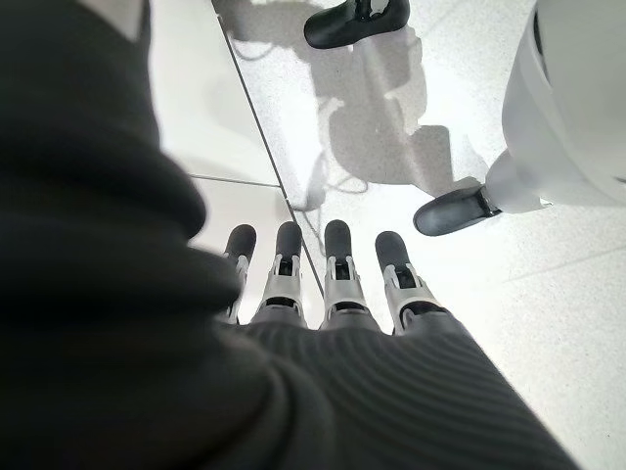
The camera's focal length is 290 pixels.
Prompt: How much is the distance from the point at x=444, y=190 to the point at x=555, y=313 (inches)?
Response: 10 in

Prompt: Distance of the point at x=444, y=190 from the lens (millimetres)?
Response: 468 mm

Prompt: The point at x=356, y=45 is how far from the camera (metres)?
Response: 0.48 m

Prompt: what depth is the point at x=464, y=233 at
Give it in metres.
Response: 0.47 m

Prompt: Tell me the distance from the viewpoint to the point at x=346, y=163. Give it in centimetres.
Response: 51 cm

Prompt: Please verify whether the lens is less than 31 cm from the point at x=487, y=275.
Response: nope

